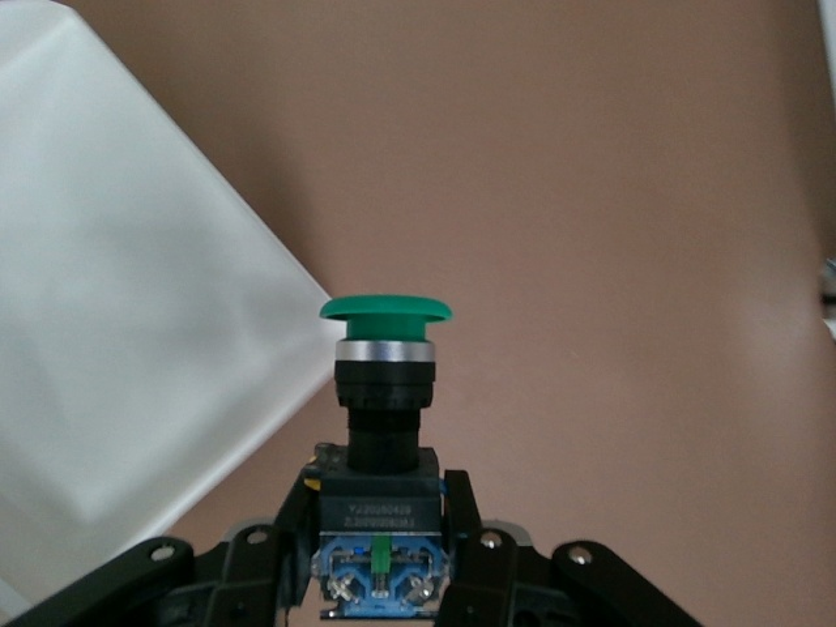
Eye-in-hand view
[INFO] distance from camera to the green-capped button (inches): 5
